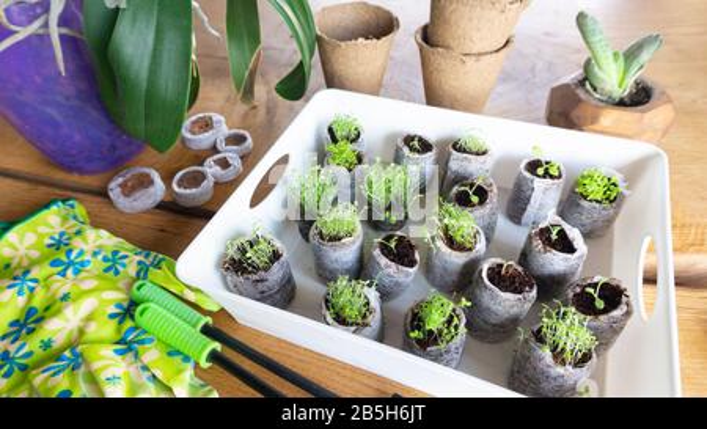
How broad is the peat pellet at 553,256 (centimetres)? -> Close to 3.9 centimeters.
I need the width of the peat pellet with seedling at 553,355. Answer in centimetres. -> Just about 4.2 centimeters.
